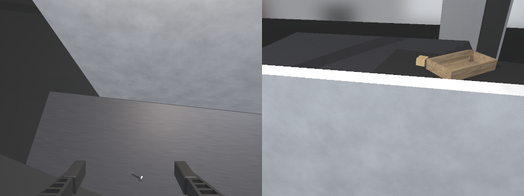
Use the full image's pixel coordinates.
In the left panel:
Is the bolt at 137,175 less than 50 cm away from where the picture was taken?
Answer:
Yes
